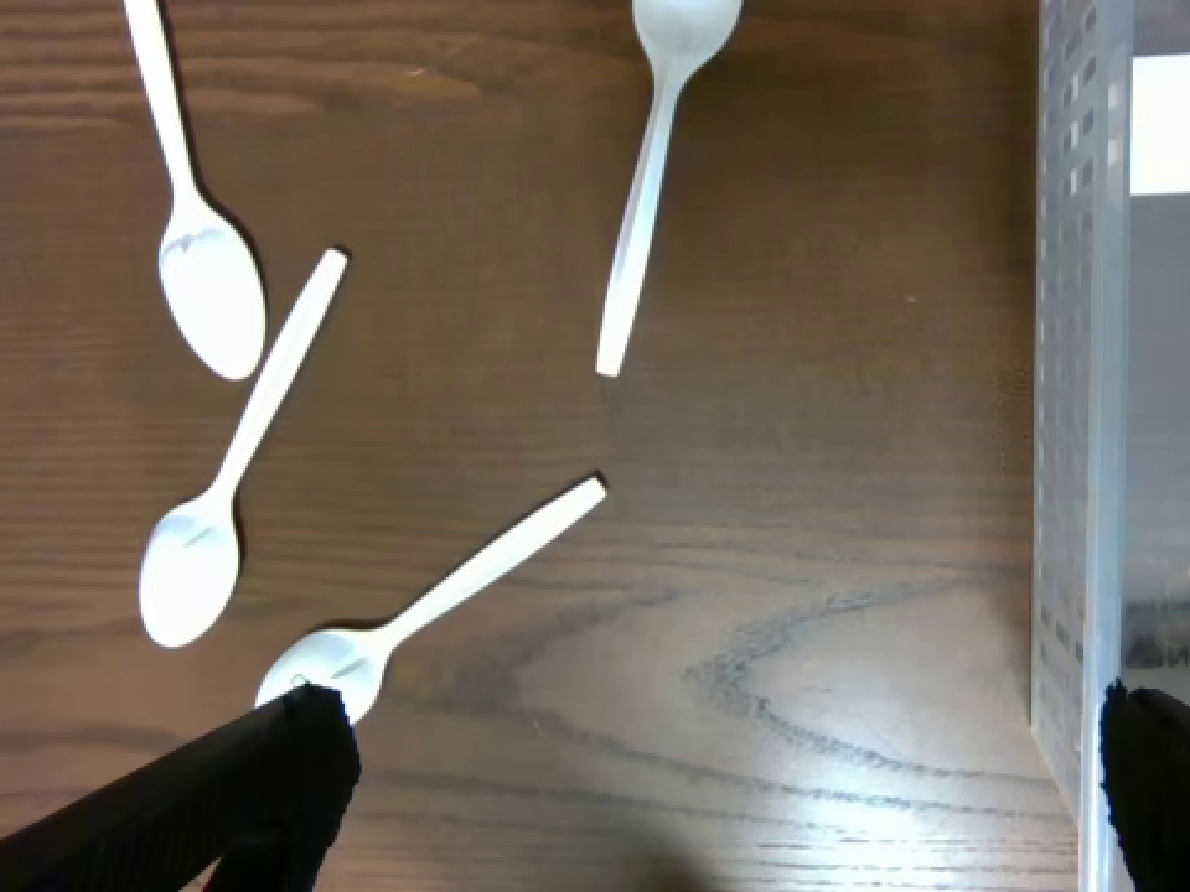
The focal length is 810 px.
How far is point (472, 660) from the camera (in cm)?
30.3
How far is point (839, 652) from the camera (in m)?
0.291
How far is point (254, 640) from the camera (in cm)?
30.9
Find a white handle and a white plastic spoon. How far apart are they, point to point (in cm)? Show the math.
White handle: at (301, 325), depth ≈ 29.7 cm
White plastic spoon: at (192, 553), depth ≈ 30.6 cm
Gap in the image plane ≈ 9.8 cm
Depth gap = 30.6 - 29.7 = 0.9 cm
Distance = sqrt(gap in the image plane^2 + depth gap^2) = sqrt(9.8^2 + 0.9^2) = 9.8 cm
